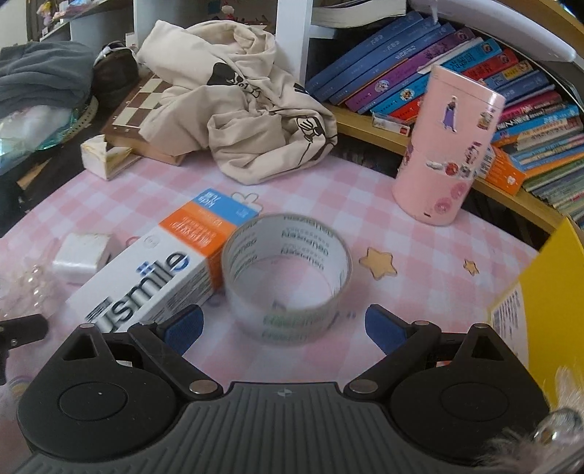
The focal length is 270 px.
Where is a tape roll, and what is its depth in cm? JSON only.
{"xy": [286, 276], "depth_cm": 21.3}
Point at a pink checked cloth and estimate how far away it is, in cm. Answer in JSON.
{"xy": [419, 255], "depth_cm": 24.0}
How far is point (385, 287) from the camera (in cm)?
21.2
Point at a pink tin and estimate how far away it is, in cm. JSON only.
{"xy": [445, 153], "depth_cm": 21.6}
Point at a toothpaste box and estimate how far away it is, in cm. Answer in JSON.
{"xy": [157, 269], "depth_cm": 15.9}
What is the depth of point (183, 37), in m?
0.240
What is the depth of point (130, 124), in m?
0.296
